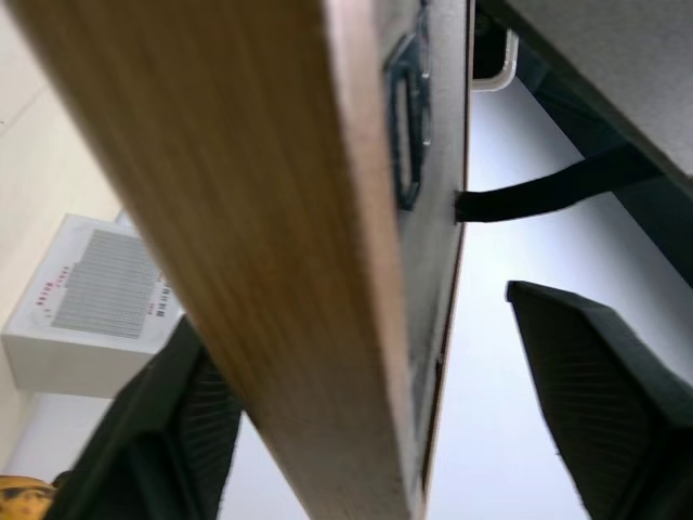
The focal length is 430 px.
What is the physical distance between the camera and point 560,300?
83mm

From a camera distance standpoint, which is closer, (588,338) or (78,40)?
(78,40)

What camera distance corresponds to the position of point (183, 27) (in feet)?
0.13

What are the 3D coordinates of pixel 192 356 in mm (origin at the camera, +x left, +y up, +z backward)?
(24, -16, -70)

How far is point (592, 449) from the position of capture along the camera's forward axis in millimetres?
71

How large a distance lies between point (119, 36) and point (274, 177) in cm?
2.0

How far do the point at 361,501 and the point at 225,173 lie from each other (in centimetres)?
6.6

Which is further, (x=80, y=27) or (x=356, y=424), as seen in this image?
(x=356, y=424)

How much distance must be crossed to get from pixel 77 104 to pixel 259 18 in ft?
0.08

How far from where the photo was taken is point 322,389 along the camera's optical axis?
0.197 ft

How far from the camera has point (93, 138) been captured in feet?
0.16

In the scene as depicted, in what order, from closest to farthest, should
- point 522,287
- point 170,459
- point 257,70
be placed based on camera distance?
point 257,70, point 170,459, point 522,287

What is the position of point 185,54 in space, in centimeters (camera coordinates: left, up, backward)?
(1.5, 2.0, -4.0)

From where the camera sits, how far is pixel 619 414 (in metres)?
0.06

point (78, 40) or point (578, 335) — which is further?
point (578, 335)

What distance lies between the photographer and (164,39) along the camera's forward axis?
0.131ft

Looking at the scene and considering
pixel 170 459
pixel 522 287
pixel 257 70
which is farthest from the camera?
pixel 522 287

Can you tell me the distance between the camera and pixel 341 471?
74 millimetres

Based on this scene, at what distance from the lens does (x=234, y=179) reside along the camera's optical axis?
0.155 feet

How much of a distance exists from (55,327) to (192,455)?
36.2 centimetres

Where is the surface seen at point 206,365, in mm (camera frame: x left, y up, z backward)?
(21, -17, -67)
